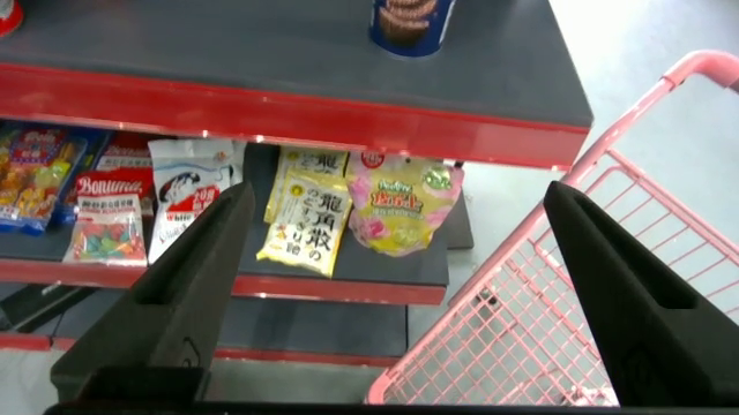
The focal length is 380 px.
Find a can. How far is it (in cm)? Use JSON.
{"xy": [409, 23], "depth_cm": 28.6}
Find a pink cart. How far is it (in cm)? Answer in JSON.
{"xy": [506, 353], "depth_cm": 107.9}
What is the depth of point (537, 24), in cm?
36.5
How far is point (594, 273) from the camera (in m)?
0.097
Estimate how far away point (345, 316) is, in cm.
99.7
